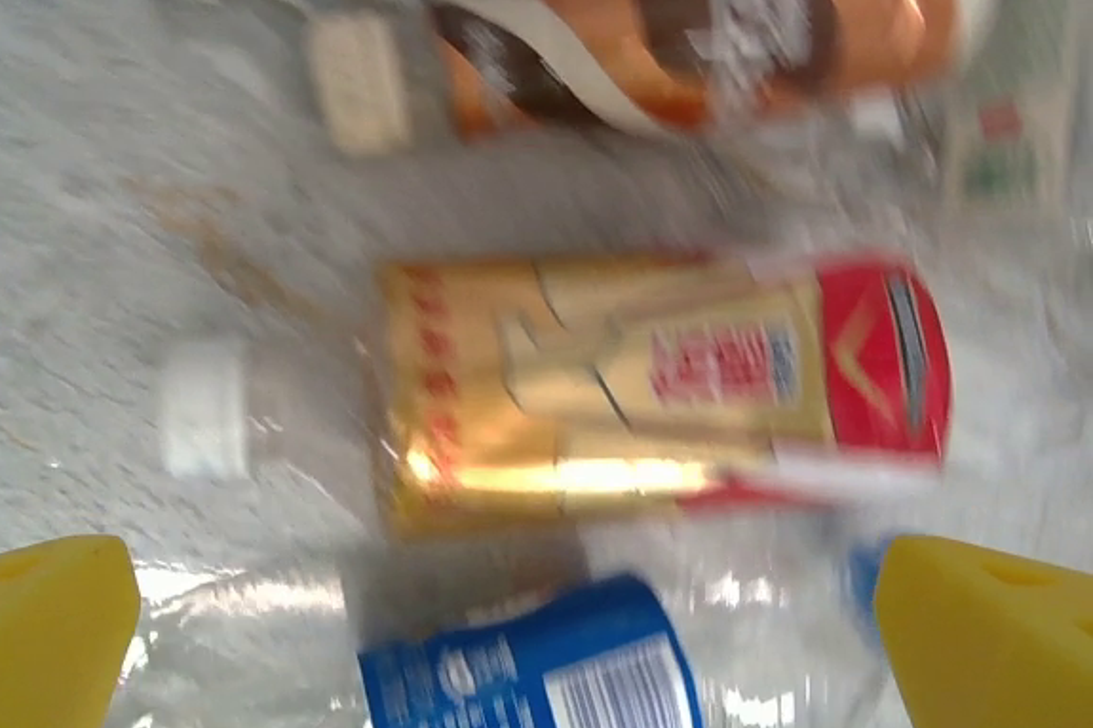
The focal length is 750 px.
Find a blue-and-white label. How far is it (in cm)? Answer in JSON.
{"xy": [584, 675], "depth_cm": 17.8}
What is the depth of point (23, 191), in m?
0.178
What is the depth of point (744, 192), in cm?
23.4
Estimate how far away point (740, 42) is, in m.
0.169
